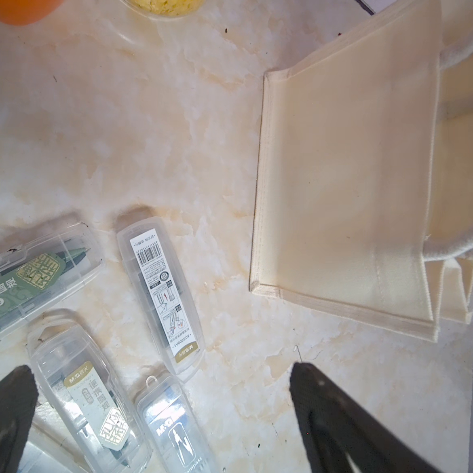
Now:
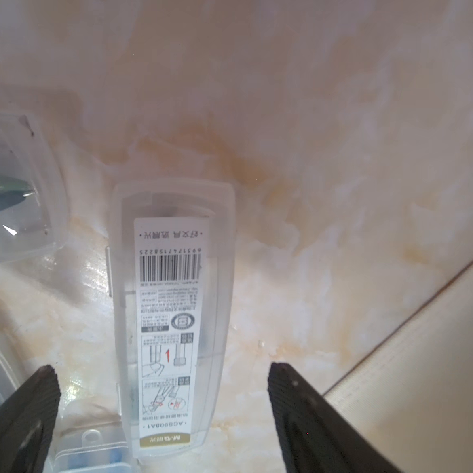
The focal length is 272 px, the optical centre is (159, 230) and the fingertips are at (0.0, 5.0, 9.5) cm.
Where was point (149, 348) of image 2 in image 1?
[156, 296]
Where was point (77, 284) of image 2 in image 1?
[114, 291]
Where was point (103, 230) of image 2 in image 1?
[115, 259]
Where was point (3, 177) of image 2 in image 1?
[78, 248]
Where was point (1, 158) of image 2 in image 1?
[75, 242]
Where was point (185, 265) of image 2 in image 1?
[154, 250]
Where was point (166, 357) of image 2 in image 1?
[165, 298]
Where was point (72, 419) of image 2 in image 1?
[136, 384]
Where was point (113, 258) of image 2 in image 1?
[126, 263]
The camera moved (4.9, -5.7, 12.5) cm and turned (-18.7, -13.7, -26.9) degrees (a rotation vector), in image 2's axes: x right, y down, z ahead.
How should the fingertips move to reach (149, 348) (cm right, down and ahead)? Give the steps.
In image 1: (156, 296)
Lens distortion: small
Without the rotation = (156, 296) rotated by (18.7, 13.7, 26.9) degrees = (210, 216)
Shift in y = 216 - 348 = -132 px
Pixels from centre = 216 - 230 = -14 px
Depth = (focal length * move down - pixels from centre * move ahead) / shift = (272 * (-5.7) - (-14) * 12.5) / (-132) = (-1550.4 - (-175)) / (-132) = -1375.4 / (-132) = 10.4 cm
Right of the camera ≈ -0.4 cm
Down from the camera ≈ 4.3 cm
Offset = (right, down, depth) - fingertips = (-0.4, 4.3, 10.4) - (0.0, 5.0, 9.5) = (-0.4, -0.7, 0.9) cm
Between the fingers? maybe
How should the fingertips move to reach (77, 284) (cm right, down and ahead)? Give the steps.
In image 1: (114, 291)
Lens distortion: small
Without the rotation = (114, 291) rotated by (18.7, 13.7, 26.9) degrees = (176, 192)
Shift in x = 176 - 77 = 99 px
Pixels from centre = 176 - 159 = 17 px
Depth = (focal length * move right - pixels from centre * move ahead) / shift = (272 * 4.9 - 17 * 12.5) / 99 = (1332.8 - 212.5) / 99 = 1120.3 / 99 = 11.3 cm
Right of the camera = (x - centre x) * depth / focal length = (77 - 159) * 11.3 / 272 = -3.4 cm
Down from the camera = (y - centre y) * depth / focal length = (284 - 230) * 11.3 / 272 = 2.2 cm
Offset = (right, down, depth) - fingertips = (-3.4, 2.2, 11.3) - (0.0, 5.0, 9.5) = (-3.4, -2.8, 1.8) cm
Between the fingers? no
